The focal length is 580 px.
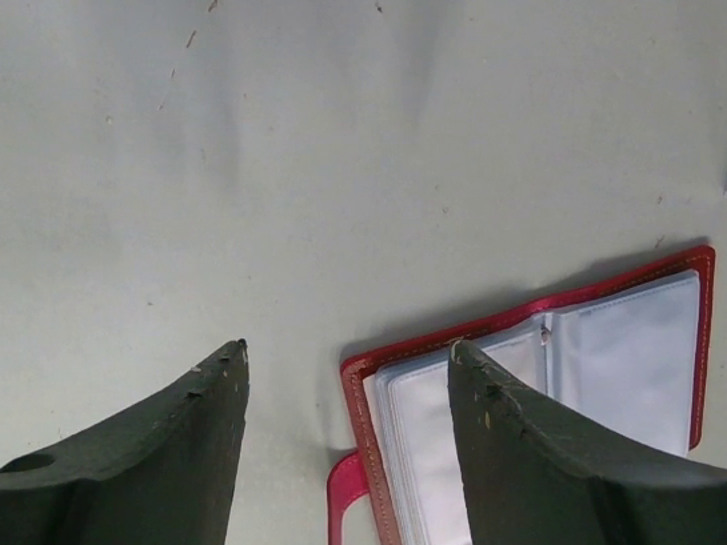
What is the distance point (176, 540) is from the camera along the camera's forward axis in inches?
3.43

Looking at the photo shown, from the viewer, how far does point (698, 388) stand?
0.256 m

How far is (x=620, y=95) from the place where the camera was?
0.200 meters

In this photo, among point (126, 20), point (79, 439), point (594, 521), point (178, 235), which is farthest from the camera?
point (178, 235)

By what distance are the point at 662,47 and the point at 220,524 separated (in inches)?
7.94

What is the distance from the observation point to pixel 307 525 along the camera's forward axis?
22.8cm

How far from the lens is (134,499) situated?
71 mm

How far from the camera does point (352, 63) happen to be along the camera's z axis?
0.172 m

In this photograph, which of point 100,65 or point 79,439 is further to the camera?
point 100,65

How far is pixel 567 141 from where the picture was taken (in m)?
0.201

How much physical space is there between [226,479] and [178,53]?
0.371 feet

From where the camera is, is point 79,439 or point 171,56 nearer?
point 79,439

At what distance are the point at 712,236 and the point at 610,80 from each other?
0.279 feet

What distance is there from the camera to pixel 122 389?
0.187m

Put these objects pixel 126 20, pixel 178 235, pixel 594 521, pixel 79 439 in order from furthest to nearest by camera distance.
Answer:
pixel 178 235 → pixel 126 20 → pixel 79 439 → pixel 594 521

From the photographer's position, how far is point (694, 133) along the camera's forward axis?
214mm

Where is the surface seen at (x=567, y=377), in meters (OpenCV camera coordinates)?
(0.081, 0.042, 0.227)

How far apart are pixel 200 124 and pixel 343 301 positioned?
74mm

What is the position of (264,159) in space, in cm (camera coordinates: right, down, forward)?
(-3.0, -3.4, 17.4)

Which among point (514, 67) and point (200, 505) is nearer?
point (200, 505)

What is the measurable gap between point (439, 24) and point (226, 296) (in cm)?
10.8

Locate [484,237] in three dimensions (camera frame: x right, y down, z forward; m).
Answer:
(0.043, -0.012, 0.205)

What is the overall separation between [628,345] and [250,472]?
156 mm
